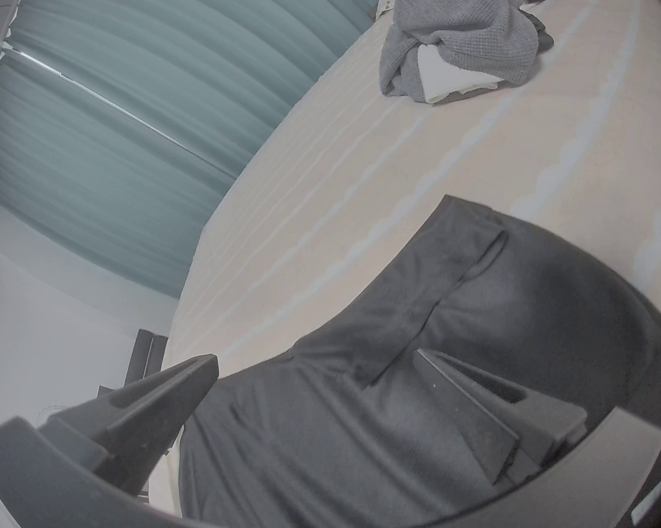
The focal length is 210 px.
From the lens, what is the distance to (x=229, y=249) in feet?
1.639

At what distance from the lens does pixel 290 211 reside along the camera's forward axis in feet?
1.075

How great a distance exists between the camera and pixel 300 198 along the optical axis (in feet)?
1.057

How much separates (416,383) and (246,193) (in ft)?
2.305

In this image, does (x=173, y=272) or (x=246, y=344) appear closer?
(x=246, y=344)

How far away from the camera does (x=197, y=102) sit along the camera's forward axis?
2.872 feet

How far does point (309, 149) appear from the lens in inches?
15.65

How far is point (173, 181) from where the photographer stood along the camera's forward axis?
1161 millimetres

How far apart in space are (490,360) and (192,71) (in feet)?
4.925

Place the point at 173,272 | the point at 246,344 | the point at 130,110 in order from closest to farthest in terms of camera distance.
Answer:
1. the point at 246,344
2. the point at 130,110
3. the point at 173,272

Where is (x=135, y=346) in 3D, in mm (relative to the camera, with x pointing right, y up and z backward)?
(-1803, -814, -1483)

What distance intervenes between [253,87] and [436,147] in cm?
124.6

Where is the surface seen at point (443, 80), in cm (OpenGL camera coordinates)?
(11.7, 17.7, -15.6)

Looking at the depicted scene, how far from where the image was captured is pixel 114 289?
59.85 inches

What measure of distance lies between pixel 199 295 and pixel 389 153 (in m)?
0.603

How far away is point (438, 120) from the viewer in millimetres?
177

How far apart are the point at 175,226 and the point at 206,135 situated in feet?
2.559

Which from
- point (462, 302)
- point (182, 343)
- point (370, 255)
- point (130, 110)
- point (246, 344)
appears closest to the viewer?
point (462, 302)

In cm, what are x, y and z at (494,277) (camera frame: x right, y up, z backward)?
(9.0, -0.8, -10.3)

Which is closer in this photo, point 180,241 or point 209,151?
point 209,151

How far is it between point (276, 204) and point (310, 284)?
0.231 m

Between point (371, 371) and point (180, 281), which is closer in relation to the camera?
point (371, 371)

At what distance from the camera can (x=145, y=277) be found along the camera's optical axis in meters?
1.718
